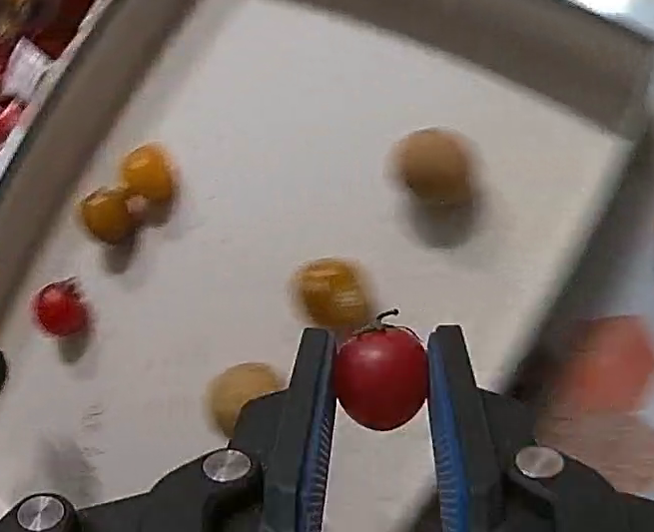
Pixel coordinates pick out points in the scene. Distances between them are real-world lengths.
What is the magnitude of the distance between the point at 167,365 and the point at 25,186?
104 mm

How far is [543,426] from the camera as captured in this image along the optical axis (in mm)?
172

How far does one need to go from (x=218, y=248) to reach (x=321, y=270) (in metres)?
0.054

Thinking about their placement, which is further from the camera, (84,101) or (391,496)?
(84,101)

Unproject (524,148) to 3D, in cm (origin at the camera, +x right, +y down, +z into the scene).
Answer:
(6.3, -3.7, 18.7)

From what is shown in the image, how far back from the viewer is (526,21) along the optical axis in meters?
0.178

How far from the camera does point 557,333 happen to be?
175 millimetres

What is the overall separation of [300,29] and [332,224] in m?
0.083

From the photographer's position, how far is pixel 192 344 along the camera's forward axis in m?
0.217

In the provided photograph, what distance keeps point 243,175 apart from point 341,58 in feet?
0.187

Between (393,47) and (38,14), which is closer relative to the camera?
(393,47)

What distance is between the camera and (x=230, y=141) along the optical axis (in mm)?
230

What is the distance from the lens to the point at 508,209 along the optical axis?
18.5cm

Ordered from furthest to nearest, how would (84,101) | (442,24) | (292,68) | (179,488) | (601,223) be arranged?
(84,101) → (292,68) → (442,24) → (601,223) → (179,488)

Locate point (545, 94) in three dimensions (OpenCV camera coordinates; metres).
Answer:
(0.072, -0.056, 0.187)

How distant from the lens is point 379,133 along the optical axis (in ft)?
0.679

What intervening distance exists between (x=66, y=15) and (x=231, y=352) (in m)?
0.451

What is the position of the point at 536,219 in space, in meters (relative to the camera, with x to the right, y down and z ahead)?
(0.064, -0.014, 0.181)

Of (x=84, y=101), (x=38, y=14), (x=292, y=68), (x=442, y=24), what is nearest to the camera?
(x=442, y=24)

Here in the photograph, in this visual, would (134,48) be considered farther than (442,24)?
Yes

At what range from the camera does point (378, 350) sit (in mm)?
109

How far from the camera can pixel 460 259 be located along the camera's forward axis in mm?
188

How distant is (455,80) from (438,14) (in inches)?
1.09
